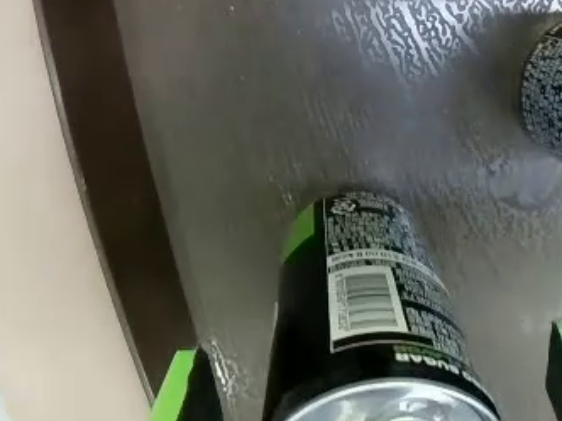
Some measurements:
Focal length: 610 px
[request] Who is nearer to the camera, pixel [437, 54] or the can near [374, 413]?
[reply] the can near [374, 413]
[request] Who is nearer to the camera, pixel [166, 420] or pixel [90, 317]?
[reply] pixel [166, 420]
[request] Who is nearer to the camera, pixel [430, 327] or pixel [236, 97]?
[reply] pixel [430, 327]
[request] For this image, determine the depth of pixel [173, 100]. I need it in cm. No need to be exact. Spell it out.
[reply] twenty-one centimetres
